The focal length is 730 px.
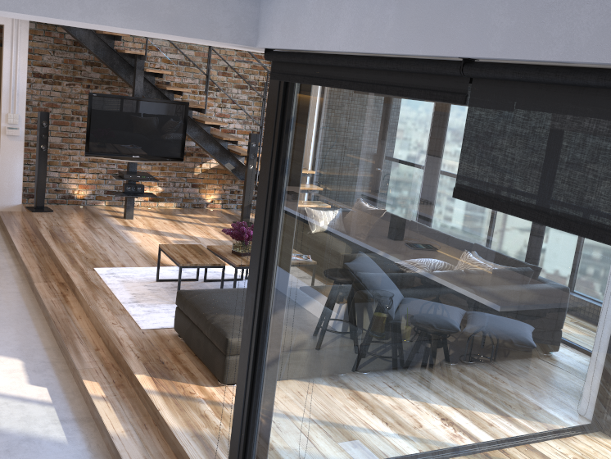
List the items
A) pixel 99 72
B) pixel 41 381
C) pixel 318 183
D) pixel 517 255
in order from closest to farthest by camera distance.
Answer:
pixel 517 255 < pixel 318 183 < pixel 41 381 < pixel 99 72

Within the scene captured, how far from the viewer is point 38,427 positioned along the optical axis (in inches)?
166

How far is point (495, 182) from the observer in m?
1.84

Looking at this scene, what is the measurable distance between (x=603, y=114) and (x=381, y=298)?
42.7 inches

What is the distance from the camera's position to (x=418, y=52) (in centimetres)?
202

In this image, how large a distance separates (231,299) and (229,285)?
1.64 meters

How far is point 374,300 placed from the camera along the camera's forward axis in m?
2.49

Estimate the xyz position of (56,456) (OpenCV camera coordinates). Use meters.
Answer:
(-1.35, 1.23, 3.93)

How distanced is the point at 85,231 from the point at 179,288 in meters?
2.60

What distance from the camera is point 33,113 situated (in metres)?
8.99

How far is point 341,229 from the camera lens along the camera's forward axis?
8.81 feet

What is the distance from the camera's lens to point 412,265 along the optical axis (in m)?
2.30

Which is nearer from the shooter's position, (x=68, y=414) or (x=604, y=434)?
(x=604, y=434)

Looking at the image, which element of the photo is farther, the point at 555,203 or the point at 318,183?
the point at 318,183

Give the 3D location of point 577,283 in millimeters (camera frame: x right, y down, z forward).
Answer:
(651, 128, 1738)

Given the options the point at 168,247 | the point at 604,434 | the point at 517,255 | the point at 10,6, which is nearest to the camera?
the point at 604,434

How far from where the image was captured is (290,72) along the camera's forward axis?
283cm

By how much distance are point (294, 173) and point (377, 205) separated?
2.04 ft

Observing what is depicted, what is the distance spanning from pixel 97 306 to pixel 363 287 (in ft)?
12.3

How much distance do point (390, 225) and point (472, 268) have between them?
42cm

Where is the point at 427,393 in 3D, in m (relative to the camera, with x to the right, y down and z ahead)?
(0.38, 0.50, 2.23)

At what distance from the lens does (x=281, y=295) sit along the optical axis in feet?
10.2

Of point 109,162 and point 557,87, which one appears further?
point 109,162
